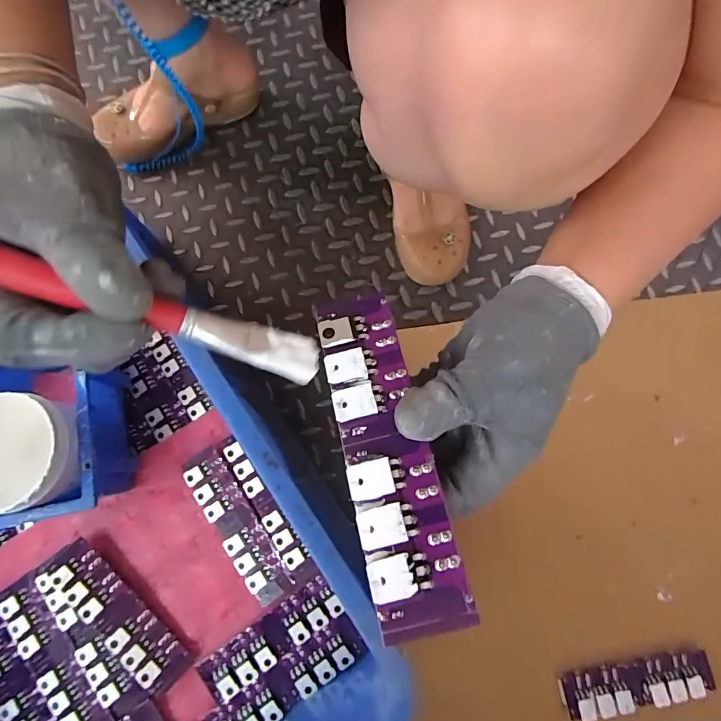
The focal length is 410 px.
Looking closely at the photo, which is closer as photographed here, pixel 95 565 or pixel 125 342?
pixel 125 342

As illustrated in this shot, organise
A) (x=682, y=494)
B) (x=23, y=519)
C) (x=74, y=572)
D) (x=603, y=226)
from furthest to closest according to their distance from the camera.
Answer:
(x=682, y=494) > (x=74, y=572) > (x=23, y=519) > (x=603, y=226)

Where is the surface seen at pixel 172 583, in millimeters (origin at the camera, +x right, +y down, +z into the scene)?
(-182, 217, 403)

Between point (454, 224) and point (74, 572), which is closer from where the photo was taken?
point (74, 572)

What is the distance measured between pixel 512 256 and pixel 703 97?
1.136ft

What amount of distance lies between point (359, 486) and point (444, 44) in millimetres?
190

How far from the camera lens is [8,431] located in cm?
37.0

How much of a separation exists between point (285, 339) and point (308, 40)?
0.65 metres

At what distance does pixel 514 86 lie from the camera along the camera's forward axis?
163mm

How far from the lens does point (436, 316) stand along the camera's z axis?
543 mm

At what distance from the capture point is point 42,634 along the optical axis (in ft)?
1.26

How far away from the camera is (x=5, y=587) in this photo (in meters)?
0.40

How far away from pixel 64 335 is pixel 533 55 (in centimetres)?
20.2

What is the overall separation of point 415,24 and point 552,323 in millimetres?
148

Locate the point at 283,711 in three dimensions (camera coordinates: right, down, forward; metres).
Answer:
(-0.068, 0.311, 0.368)

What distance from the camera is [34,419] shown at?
0.38m

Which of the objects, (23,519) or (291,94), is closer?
(23,519)

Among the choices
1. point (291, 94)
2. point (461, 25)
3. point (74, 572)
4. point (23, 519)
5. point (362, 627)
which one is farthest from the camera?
point (291, 94)

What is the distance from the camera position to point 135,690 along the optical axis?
1.208 ft

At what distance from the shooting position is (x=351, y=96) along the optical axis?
2.002ft

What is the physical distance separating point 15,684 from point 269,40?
0.86 metres

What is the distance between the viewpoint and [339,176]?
0.59m

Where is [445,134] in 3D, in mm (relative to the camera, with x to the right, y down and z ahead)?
(40, -107, 197)
